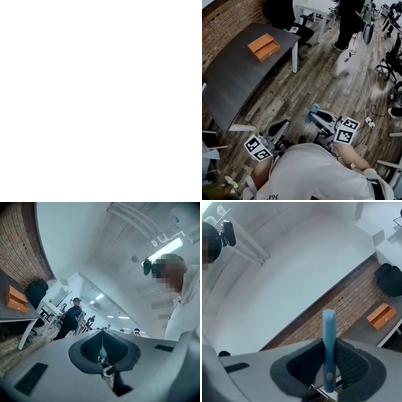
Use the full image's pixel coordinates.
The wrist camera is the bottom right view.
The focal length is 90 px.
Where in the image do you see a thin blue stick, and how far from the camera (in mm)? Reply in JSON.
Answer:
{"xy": [328, 335], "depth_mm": 95}

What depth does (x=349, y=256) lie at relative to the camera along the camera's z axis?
3.741 feet

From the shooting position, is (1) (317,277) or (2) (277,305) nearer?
(1) (317,277)

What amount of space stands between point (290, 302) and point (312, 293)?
1.228ft

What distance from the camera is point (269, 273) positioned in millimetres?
1602

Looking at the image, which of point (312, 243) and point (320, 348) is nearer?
point (320, 348)

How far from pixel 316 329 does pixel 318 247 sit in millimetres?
1417

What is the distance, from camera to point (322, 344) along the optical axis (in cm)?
9.8

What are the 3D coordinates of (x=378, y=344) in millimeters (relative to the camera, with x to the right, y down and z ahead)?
(495, 309, 402)

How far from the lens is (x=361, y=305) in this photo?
1122mm

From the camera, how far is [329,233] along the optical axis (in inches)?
51.48

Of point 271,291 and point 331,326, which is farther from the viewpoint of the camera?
point 271,291

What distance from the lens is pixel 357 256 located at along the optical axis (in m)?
1.089

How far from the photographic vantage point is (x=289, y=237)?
62.58 inches

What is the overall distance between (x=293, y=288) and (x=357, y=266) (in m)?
1.086

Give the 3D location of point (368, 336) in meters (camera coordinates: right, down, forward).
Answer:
(0.538, 0.314, 0.559)

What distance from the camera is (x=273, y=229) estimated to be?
146.8 cm

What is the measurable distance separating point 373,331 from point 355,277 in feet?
3.217
